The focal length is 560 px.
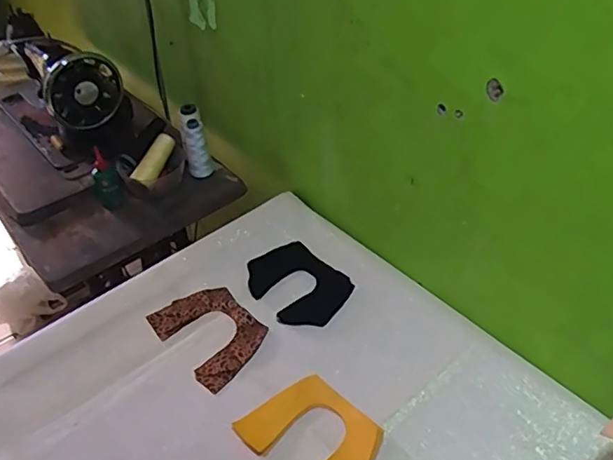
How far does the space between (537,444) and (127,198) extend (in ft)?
2.490

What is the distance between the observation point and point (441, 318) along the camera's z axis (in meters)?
0.792

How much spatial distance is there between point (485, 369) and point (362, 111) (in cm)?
38.0

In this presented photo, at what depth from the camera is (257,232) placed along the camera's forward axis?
92.9cm

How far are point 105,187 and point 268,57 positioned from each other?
365mm

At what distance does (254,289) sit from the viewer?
2.758 feet

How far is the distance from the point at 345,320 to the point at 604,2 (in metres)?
0.498

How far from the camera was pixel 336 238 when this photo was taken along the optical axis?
2.925ft

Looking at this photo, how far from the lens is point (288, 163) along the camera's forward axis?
40.26 inches

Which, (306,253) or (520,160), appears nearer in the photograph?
(520,160)

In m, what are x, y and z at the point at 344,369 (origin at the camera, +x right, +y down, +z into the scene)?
(0.050, 0.185, 0.738)

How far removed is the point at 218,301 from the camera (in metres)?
0.831

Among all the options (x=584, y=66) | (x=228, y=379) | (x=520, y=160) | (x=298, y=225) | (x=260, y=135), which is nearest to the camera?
(x=584, y=66)

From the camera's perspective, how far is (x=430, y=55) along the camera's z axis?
63.8 cm

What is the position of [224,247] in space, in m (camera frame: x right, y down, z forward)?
(-0.135, 0.029, 0.909)

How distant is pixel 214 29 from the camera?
0.991m

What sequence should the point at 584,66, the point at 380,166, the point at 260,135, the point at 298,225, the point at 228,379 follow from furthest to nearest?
the point at 260,135, the point at 298,225, the point at 380,166, the point at 228,379, the point at 584,66

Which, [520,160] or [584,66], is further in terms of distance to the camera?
[520,160]

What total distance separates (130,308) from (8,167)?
0.539 m

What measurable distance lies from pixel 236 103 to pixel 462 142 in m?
0.539

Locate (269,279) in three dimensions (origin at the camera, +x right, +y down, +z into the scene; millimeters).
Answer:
(-58, 76, 857)

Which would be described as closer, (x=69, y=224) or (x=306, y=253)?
(x=306, y=253)

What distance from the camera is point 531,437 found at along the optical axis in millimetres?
663
